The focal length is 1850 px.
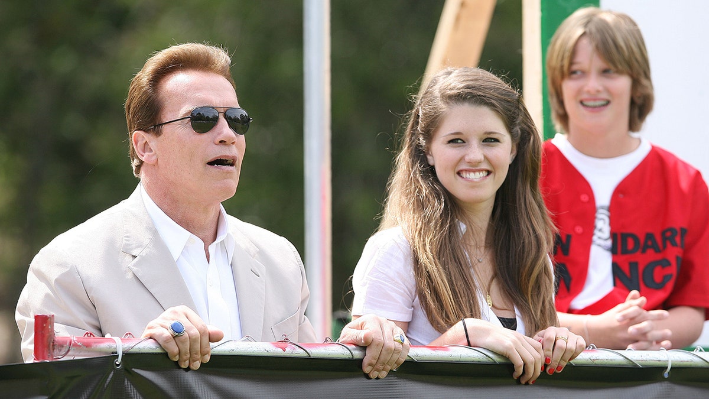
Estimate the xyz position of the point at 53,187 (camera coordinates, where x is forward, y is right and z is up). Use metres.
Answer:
(25.83, -4.21, 0.17)

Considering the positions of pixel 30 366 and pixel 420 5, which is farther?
pixel 420 5

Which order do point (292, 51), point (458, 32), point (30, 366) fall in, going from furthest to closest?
point (292, 51) → point (458, 32) → point (30, 366)

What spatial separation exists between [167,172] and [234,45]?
19268 mm

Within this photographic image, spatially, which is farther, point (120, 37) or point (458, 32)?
point (120, 37)

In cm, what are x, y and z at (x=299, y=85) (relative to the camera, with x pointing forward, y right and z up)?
(2527, -76, 156)

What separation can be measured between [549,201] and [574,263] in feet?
1.18

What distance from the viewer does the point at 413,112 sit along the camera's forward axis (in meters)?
6.03

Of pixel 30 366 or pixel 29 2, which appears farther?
pixel 29 2

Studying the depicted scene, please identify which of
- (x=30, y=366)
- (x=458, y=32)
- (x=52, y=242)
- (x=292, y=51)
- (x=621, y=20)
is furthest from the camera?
(x=292, y=51)

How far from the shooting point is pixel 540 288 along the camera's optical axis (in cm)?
559

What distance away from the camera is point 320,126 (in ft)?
27.0

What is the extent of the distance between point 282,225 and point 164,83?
19.5 metres

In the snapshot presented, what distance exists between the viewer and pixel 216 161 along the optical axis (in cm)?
527

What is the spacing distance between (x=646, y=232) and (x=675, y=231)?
118mm

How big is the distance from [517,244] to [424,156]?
430 millimetres

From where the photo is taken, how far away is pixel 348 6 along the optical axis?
26.5 meters

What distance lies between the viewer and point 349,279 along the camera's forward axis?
20.9 ft

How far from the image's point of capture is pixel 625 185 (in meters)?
6.77

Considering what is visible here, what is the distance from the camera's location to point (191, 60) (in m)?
5.41

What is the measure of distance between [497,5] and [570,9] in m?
18.9

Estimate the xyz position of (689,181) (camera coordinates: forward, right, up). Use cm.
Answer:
(672, 122, 7)

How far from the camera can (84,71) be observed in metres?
25.6
